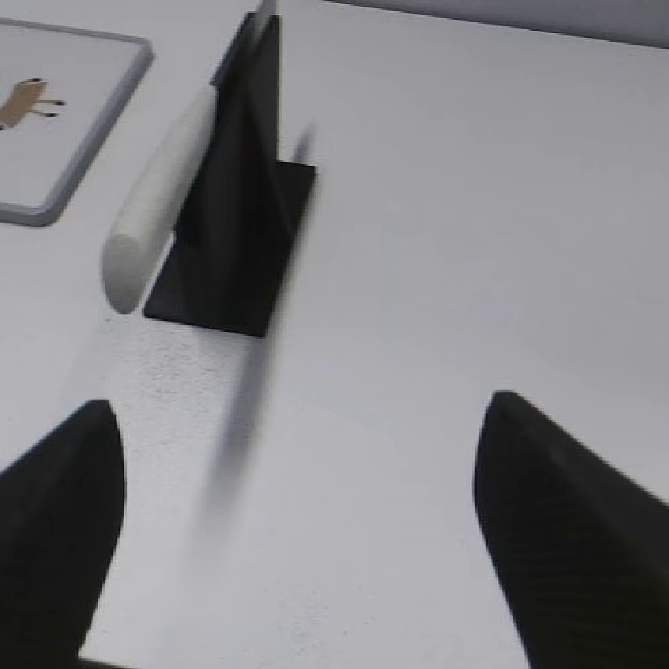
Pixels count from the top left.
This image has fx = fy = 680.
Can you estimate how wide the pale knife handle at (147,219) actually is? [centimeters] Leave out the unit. 2
